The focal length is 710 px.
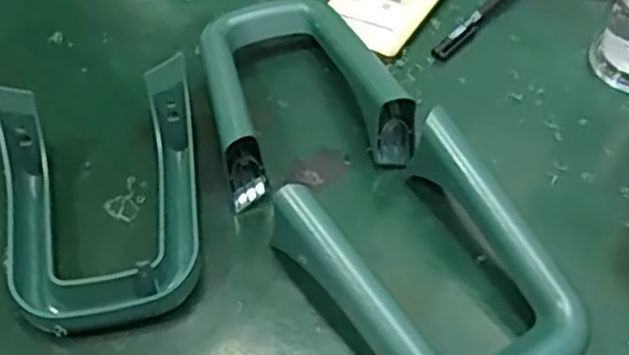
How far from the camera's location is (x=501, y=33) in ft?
1.810

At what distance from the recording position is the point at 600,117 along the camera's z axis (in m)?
0.501

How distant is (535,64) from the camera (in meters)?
0.536

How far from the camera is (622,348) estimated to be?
402 mm

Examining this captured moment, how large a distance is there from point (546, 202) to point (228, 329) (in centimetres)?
21.6

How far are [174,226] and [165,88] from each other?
92 mm

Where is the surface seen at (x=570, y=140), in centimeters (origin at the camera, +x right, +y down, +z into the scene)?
(17.4, -2.5, 48.9)

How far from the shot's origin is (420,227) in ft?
1.493

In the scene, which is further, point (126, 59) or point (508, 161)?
point (126, 59)

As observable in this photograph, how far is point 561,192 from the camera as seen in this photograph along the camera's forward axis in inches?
18.33

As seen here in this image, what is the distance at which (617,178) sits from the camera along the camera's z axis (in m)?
0.468

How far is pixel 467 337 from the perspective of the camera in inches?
16.01

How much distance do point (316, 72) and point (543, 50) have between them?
0.174 m

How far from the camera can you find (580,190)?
0.465 m

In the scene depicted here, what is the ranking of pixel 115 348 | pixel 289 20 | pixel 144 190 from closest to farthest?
1. pixel 115 348
2. pixel 144 190
3. pixel 289 20

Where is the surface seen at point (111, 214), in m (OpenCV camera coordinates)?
(-0.133, 0.024, 0.463)

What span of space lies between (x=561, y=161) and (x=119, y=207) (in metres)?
0.294

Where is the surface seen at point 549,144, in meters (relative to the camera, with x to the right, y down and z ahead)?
(0.160, -0.022, 0.489)

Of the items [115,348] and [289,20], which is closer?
[115,348]

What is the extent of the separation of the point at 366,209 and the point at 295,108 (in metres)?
0.106

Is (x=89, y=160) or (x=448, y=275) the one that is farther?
(x=89, y=160)

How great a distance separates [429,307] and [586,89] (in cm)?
21.7

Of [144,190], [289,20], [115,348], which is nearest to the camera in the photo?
[115,348]
